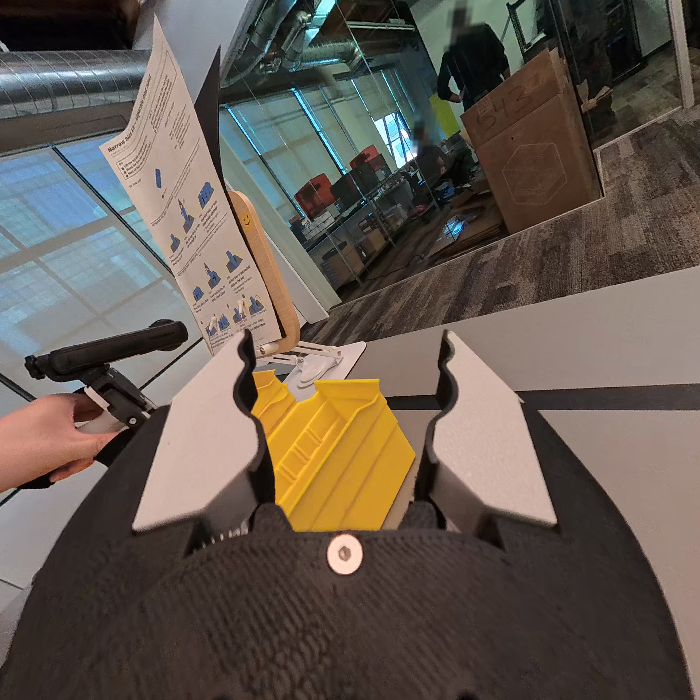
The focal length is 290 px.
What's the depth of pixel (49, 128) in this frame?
Approximately 253.6 cm.
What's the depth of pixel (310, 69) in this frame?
Approximately 485.7 cm.
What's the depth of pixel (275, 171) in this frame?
Approximately 424.7 cm.
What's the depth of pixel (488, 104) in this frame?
Approximately 192.4 cm.
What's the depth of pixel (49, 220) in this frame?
Approximately 250.8 cm.
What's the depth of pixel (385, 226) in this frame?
Approximately 470.9 cm.
